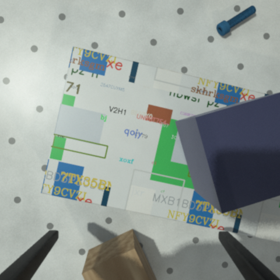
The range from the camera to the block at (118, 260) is sixteen centimetres.
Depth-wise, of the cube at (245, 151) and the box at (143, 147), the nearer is the cube.
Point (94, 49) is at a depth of nineteen centimetres.
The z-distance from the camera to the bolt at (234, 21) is nineteen centimetres.
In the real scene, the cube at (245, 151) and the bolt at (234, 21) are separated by eleven centimetres, point to point.
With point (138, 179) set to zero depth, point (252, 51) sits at three centimetres.
